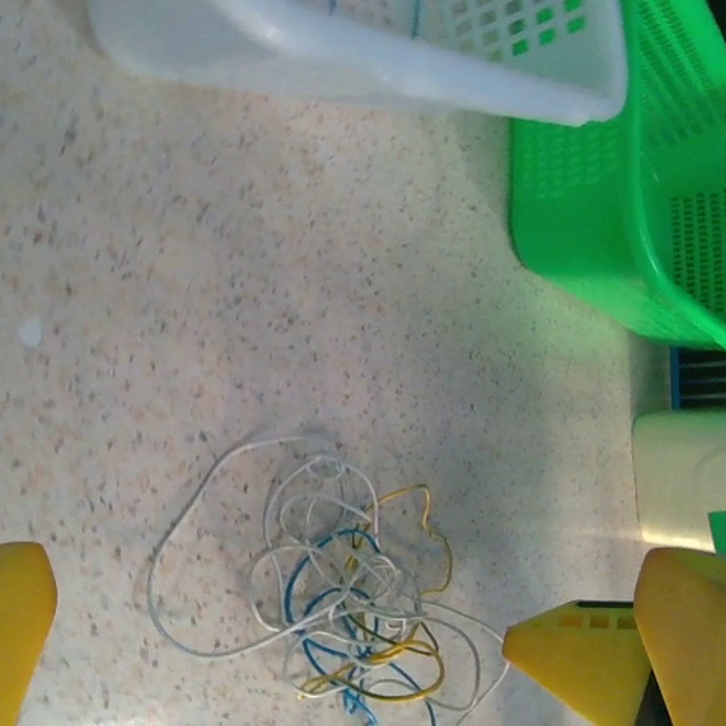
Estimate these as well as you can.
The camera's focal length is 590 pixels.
Q: relative to the white basket near (527, 59), is the green basket near (639, 210) left or right in the picture?
Options: left | right
A: right
Q: Which way does the green basket near (639, 210) have to go in the picture to reach the white basket near (527, 59)? Up or down?
Options: down | up
A: up
Q: Is the gripper's fingertip position past the white basket near (527, 59) after moving 500 mm forward?
Options: Yes | No
A: Yes
